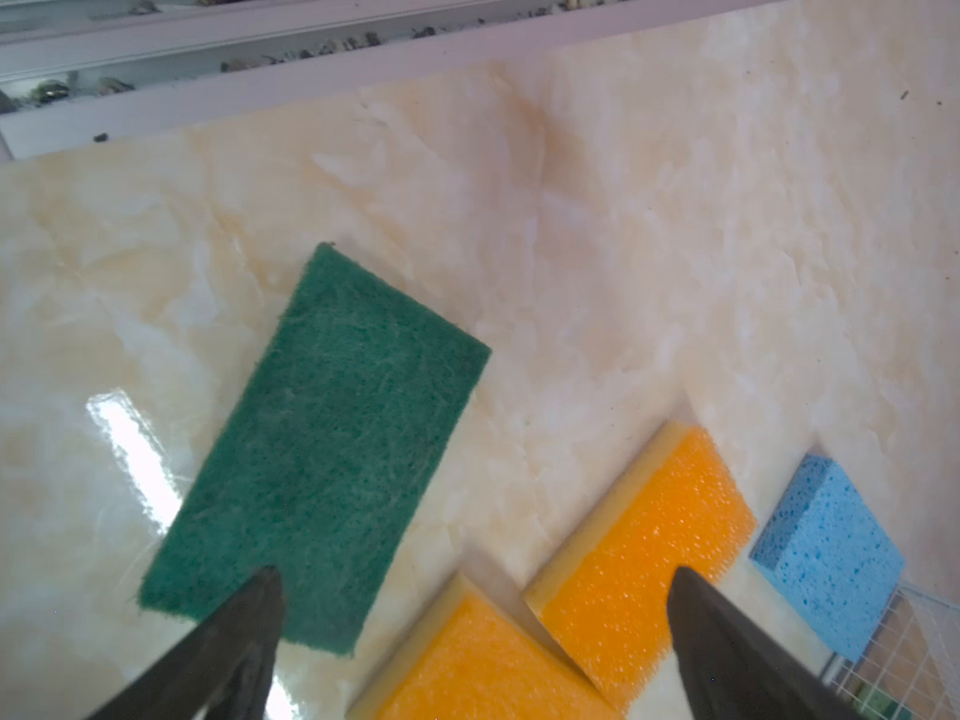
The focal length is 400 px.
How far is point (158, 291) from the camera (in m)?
0.131
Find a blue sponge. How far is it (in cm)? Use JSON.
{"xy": [824, 553], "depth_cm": 24.6}
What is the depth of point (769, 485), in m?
0.247
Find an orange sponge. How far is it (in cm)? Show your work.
Position in the image: (672, 516)
Edges: (570, 656), (727, 469)
Size in pixels = sqrt((727 - 570)^2 + (656 - 469)^2) = 244 px
True size: about 11.3 cm
Distance = focal length * true size / size in pixels = 400 * 11.3 / 244 = 18.5 cm
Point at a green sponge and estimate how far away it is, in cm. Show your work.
Position in the image: (328, 448)
Edges: (228, 421), (411, 515)
Size in pixels = sqrt((411 - 228)^2 + (515 - 421)^2) = 206 px
True size: about 6.9 cm
Distance = focal length * true size / size in pixels = 400 * 6.9 / 206 = 13.4 cm
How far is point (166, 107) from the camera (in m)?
0.132
